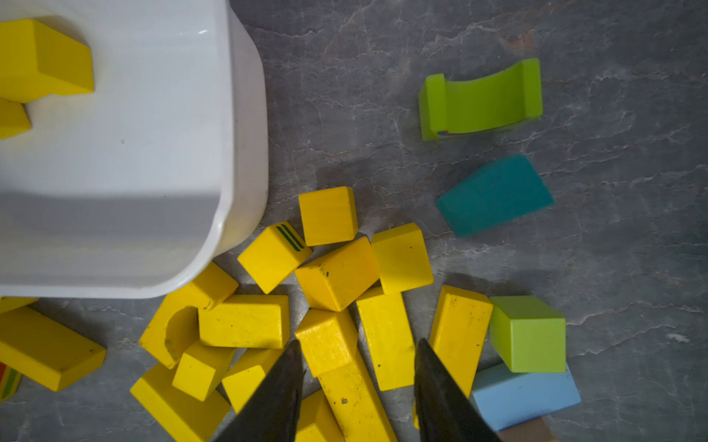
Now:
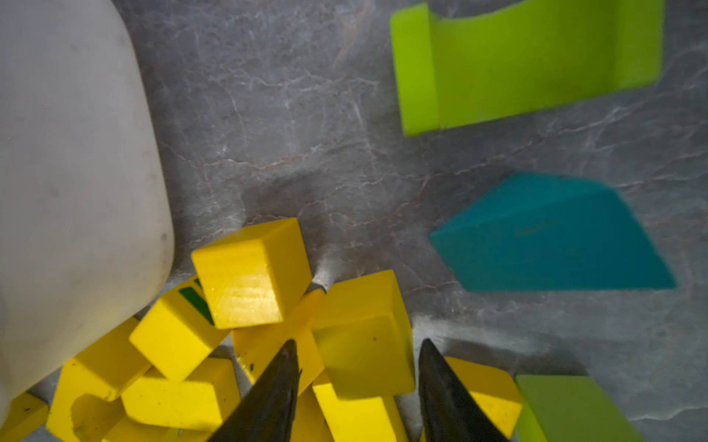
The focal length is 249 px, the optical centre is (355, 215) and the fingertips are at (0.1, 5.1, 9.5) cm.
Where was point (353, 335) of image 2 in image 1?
[398, 244]
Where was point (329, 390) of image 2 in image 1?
[368, 302]
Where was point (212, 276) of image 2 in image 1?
[309, 209]
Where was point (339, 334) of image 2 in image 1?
[388, 244]
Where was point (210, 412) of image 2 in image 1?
[274, 330]
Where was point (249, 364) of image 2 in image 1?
[325, 272]
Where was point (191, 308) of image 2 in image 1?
[284, 238]
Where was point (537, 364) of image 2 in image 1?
[502, 288]
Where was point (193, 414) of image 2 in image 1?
[260, 333]
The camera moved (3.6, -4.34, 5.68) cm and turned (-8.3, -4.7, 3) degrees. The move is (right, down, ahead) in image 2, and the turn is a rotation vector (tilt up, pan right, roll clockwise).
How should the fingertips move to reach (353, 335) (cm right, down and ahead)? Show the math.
Same point in image 1: (398, 244)
Lens distortion: small
With the camera's turn undone = (398, 244) rotated by (8.3, 4.7, -3) degrees = (420, 205)
Shift in y = 205 - 335 = -130 px
Pixels from centre = 205 - 215 = -10 px
Depth = (focal length × move down - pixels from centre × move ahead) / shift = (249 × (-4.34) - (-10) × 5.68) / (-130) = (-1080.66 - (-56.8)) / (-130) = -1023.86 / (-130) = 7.9 cm
Right of the camera ≈ -0.1 cm
Down from the camera ≈ 3.5 cm
Offset = (right, down, depth) - fingertips = (-0.1, 3.5, 7.9) - (0.1, 5.1, 9.5) = (-0.2, -1.6, -1.6) cm
Between the fingers? no
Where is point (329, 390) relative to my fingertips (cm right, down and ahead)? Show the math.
Same point in image 1: (368, 302)
Lens distortion: small
With the camera's turn undone = (368, 302) rotated by (8.3, 4.7, -3) degrees = (391, 262)
Shift in y = 262 - 390 = -128 px
Pixels from centre = 262 - 215 = 47 px
Depth = (focal length × move down - pixels from centre × move ahead) / shift = (249 × (-4.34) - 47 × 5.68) / (-128) = (-1080.66 - 266.96) / (-128) = -1347.62 / (-128) = 10.5 cm
Right of the camera ≈ -1.1 cm
Down from the camera ≈ 6.9 cm
Offset = (right, down, depth) - fingertips = (-1.1, 6.9, 10.5) - (0.1, 5.1, 9.5) = (-1.2, 1.8, 1.0) cm
Between the fingers? no
